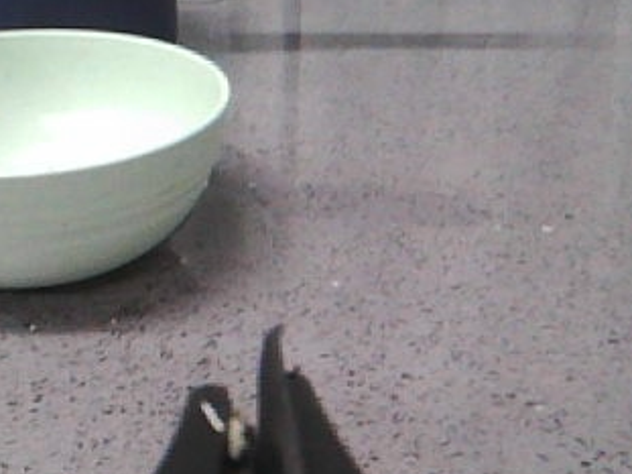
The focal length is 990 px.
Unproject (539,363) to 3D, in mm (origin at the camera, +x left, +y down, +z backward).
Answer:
(-61, 34, -281)

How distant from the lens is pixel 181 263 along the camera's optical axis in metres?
0.328

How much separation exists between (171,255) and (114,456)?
10.3cm

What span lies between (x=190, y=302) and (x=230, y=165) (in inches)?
4.22

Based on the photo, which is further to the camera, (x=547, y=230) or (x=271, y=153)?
(x=271, y=153)

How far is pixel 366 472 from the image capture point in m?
0.240

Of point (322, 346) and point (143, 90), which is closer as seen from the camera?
point (322, 346)

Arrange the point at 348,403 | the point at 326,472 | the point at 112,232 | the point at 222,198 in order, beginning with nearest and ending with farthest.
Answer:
the point at 326,472, the point at 348,403, the point at 112,232, the point at 222,198

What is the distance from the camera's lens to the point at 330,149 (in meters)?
0.417

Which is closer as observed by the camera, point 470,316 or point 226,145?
point 470,316

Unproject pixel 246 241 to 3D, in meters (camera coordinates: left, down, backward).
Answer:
(0.024, 0.001, -0.343)

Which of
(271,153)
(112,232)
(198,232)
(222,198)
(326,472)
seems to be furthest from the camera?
(271,153)

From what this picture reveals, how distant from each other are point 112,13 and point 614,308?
0.899 ft

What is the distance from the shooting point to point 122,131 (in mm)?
378

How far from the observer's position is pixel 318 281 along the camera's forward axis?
1.043 feet

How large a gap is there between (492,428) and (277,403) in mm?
159

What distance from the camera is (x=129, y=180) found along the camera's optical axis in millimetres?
273

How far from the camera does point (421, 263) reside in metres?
0.330

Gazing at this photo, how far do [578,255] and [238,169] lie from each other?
0.136 m

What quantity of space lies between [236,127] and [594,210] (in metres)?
0.158

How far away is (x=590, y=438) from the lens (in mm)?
254

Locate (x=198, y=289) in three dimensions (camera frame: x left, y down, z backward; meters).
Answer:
(0.037, 0.017, -0.313)

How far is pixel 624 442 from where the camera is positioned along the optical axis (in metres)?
0.252
